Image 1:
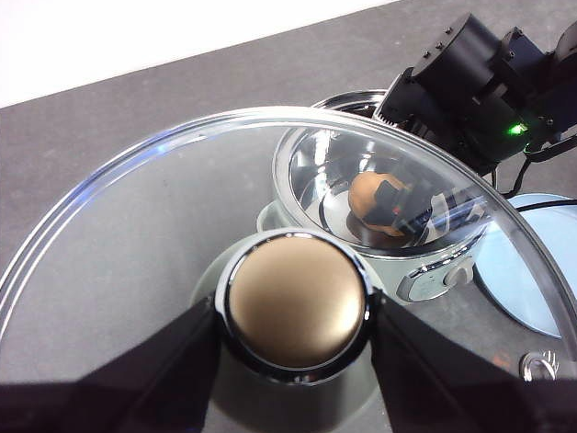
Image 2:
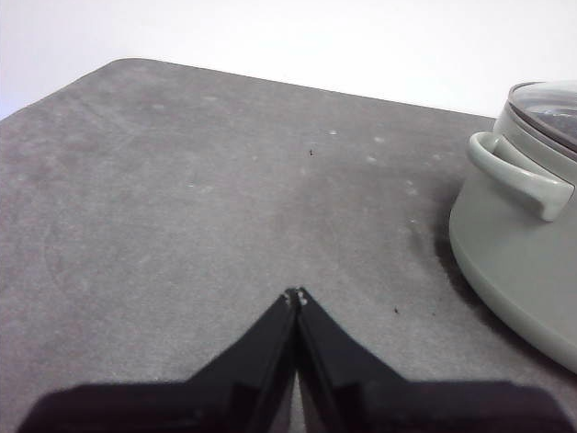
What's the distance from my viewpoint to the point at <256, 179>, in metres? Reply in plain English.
The point at <256, 179> lies at roughly 0.439 m from the camera.
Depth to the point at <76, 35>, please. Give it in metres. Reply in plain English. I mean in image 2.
The camera's distance to the point at <76, 35> comes out to 0.739 m.
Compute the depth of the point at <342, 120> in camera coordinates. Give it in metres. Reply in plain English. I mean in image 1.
From the lens, the point at <342, 120> is about 0.211 m away.
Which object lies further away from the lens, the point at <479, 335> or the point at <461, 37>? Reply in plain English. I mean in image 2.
Comparing the point at <479, 335> with the point at <461, 37>, the object at greater depth is the point at <461, 37>.
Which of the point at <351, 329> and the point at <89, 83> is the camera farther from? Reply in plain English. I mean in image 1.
As for the point at <351, 329> and the point at <89, 83>, the farther away is the point at <89, 83>.
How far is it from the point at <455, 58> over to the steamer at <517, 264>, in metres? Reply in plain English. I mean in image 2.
The point at <455, 58> and the steamer at <517, 264> sit about 0.558 m from each other.
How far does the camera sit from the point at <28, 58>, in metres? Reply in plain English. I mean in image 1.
Relative to the camera, the point at <28, 58> sits at a depth of 0.694 m.
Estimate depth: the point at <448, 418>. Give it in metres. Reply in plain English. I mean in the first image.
The depth of the point at <448, 418> is 0.077 m.
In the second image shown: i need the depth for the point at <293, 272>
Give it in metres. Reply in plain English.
Relative to the camera, the point at <293, 272> sits at a depth of 0.325 m.
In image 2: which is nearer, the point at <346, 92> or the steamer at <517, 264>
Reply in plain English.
Between the steamer at <517, 264> and the point at <346, 92>, the nearer to the camera turns out to be the steamer at <517, 264>.
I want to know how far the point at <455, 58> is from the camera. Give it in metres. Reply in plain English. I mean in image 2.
The camera's distance to the point at <455, 58> comes out to 0.717 m.
